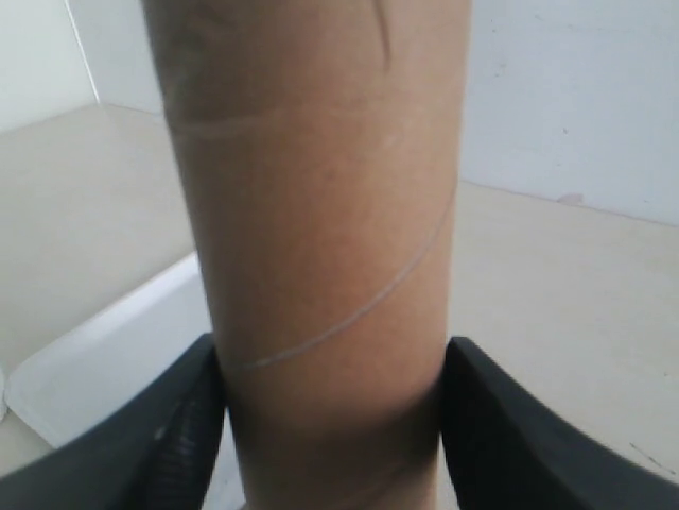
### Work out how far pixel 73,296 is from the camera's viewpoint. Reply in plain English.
Pixel 73,296 lies at roughly 0.430 meters from the camera.

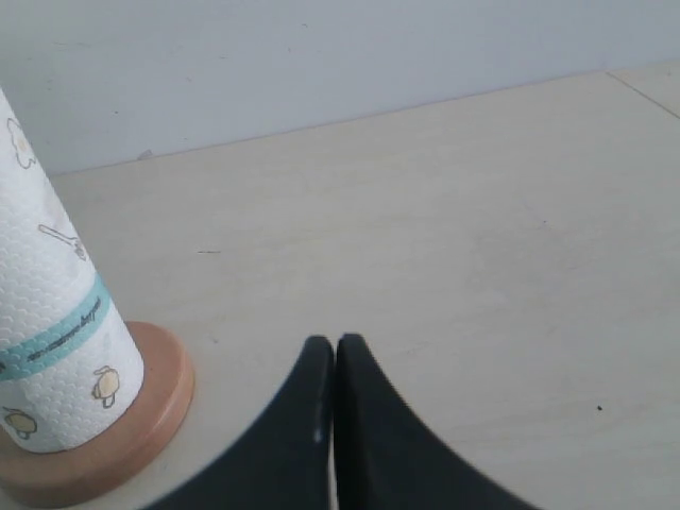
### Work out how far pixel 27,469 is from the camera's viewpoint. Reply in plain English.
Pixel 27,469 lies at roughly 0.296 meters from the camera.

